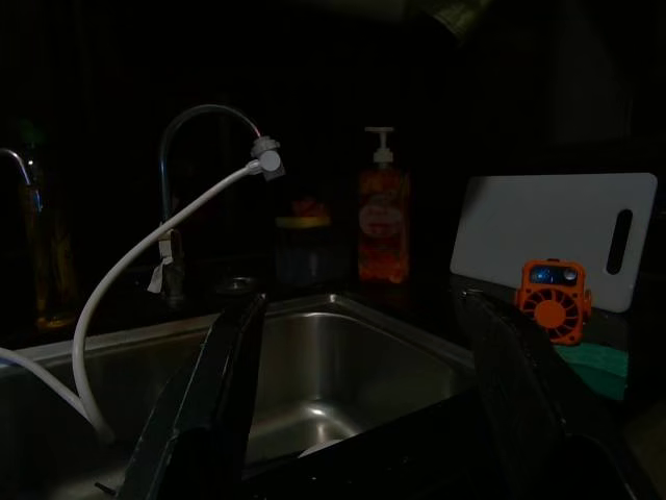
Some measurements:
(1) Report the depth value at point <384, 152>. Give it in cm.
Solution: 73.6 cm
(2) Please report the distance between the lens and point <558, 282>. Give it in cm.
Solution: 43.3 cm
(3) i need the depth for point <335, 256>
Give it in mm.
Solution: 789 mm
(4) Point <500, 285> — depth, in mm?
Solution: 724 mm
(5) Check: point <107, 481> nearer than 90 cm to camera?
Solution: yes
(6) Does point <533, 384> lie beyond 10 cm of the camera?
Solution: no
